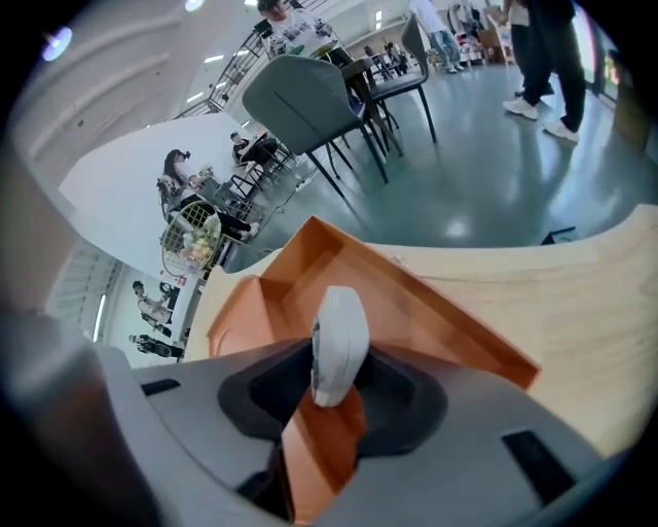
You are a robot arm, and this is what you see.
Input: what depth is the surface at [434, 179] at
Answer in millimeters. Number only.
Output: 670
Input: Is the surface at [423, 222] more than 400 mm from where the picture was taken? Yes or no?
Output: Yes
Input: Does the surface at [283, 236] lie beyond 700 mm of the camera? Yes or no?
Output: Yes
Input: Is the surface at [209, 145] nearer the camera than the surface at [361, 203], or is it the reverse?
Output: surface at [361, 203]
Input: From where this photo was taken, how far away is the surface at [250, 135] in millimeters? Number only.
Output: 2924
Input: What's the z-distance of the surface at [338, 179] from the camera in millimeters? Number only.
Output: 1175
